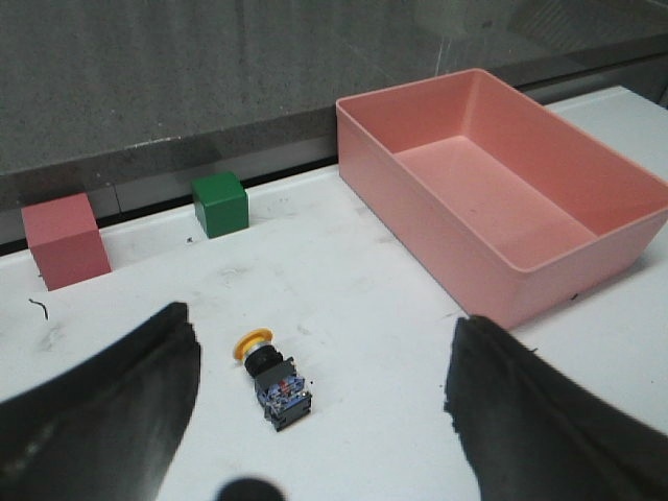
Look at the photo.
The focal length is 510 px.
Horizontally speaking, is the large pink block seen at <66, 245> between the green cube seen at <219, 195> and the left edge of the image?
yes
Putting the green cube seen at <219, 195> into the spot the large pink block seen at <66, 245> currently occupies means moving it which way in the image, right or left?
left
